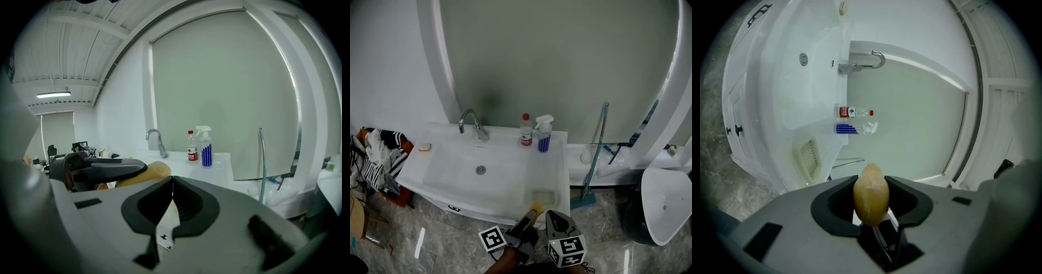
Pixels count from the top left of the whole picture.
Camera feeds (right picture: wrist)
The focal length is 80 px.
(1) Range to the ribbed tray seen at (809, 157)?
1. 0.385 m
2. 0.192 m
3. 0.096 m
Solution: 2
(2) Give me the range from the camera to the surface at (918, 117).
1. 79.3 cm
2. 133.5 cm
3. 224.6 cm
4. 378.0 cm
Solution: 1
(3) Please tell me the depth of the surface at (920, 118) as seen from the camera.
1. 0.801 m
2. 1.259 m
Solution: 1
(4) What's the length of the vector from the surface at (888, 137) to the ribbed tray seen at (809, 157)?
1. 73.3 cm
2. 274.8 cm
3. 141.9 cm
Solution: 1
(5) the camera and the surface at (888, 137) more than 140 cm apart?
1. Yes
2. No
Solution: 2
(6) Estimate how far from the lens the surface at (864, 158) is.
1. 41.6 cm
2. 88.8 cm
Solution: 2
